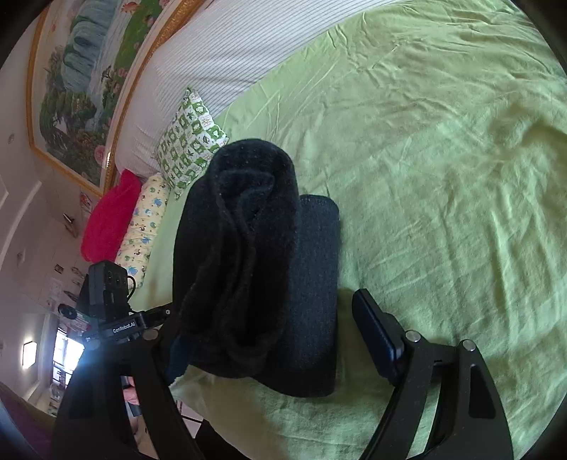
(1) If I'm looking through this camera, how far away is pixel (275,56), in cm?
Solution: 42.2 cm
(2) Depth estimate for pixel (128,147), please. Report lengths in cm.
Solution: 67.5 cm
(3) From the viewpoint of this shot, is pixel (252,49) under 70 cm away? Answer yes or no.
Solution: yes
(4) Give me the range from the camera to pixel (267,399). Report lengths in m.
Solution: 0.120 m
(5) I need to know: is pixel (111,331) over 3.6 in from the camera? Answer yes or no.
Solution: yes
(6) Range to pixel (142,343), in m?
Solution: 0.065 m
